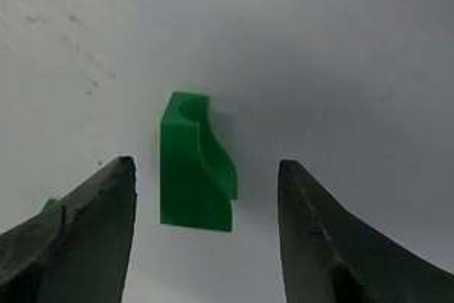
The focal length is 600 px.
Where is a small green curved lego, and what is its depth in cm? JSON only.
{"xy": [195, 162], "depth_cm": 14.5}
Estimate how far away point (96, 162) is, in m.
0.168
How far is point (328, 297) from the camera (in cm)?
7.4
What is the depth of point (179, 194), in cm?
15.0
